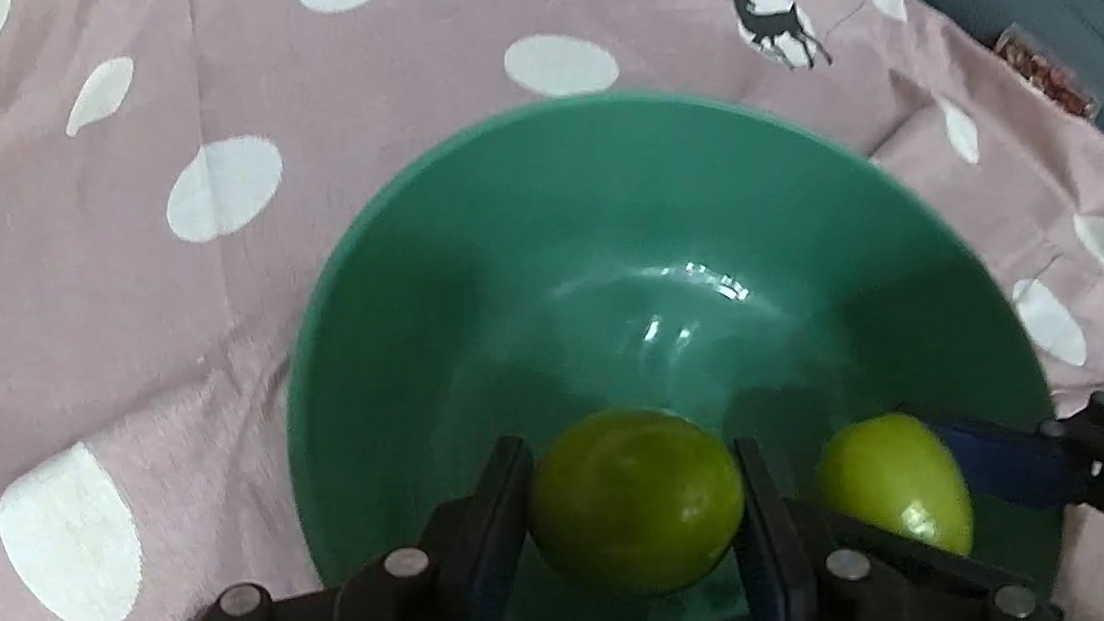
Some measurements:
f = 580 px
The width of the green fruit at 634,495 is 0.04 m.
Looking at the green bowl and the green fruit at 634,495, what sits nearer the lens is the green fruit.
